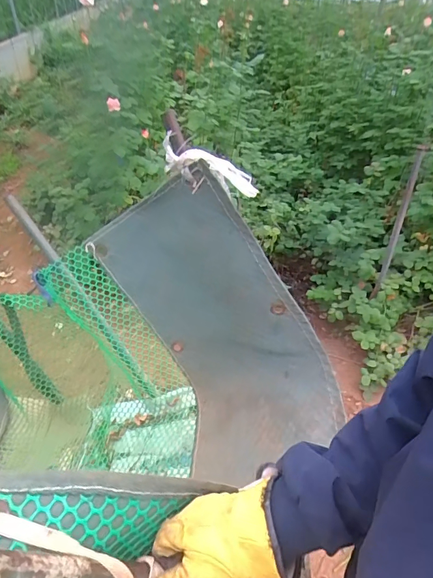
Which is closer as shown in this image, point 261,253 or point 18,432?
point 261,253

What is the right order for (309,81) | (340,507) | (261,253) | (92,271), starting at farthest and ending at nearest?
1. (309,81)
2. (92,271)
3. (261,253)
4. (340,507)

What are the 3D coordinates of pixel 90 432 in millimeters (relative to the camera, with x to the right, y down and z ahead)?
(-329, 375, 996)

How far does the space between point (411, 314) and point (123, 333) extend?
4.084ft

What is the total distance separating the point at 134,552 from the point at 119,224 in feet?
1.808

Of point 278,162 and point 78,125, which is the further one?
point 278,162

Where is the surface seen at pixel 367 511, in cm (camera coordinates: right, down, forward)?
(13.3, 19.6, 33.6)

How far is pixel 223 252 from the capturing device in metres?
0.717

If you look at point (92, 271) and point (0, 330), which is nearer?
point (92, 271)

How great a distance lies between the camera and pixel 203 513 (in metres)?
0.384

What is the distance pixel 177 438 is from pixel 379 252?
116.4 cm

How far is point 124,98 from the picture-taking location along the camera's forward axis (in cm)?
166.3

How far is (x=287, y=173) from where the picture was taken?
2.151m

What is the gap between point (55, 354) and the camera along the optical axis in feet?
5.399

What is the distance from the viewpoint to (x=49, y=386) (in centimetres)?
102.9

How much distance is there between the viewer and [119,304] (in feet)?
2.783

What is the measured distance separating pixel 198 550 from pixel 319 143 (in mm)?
2353

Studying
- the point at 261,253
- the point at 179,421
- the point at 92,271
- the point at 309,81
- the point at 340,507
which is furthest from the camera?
the point at 309,81

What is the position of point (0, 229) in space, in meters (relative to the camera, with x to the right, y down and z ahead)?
(-1.320, -0.360, 2.333)

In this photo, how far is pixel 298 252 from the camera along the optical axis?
79.75 inches

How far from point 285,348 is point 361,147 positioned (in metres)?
1.641

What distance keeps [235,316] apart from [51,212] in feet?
5.394

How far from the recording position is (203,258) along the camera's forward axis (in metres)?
0.744
